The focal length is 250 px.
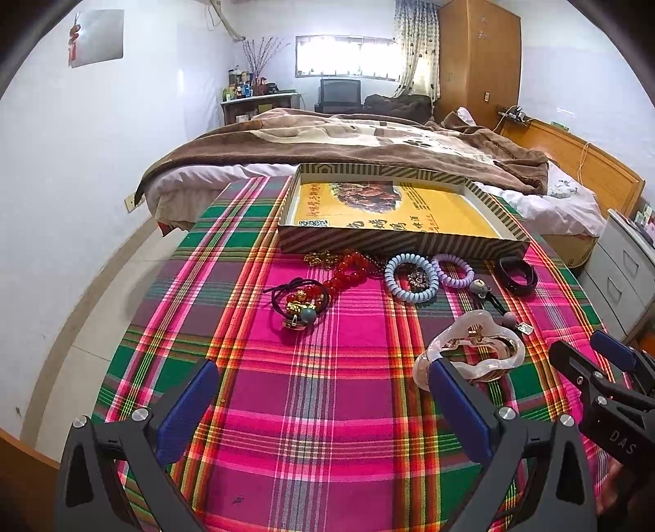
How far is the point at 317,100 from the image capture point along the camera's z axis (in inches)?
84.74

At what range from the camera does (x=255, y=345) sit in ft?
0.61

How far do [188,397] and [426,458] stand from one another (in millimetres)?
141

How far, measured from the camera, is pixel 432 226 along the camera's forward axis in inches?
12.39

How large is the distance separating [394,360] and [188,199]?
0.71 metres

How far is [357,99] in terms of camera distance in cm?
206.9

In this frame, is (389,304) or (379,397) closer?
(379,397)

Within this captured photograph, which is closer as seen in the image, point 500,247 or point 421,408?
point 421,408

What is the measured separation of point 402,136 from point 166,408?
1.41 m

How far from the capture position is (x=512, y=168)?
852mm

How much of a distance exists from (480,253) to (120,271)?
1496 mm

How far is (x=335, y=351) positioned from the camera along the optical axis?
0.609 ft

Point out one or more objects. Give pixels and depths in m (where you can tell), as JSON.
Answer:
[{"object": "purple coil bracelet", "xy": [455, 269]}, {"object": "brown blanket", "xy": [348, 143], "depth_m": 0.843}, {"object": "blue coil bracelet", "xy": [409, 278]}, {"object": "striped tray", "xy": [401, 242], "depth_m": 0.255}, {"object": "gold charm", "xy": [298, 305], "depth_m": 0.208}, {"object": "black band", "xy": [518, 276]}]

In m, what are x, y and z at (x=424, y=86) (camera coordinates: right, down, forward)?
(1.050, -2.102, 1.869)

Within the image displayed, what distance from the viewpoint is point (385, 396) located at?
0.518ft

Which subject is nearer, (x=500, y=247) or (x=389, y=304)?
(x=389, y=304)

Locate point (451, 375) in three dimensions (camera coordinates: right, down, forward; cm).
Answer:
(4.9, 3.4, 8.5)

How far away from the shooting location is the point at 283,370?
17.2 centimetres
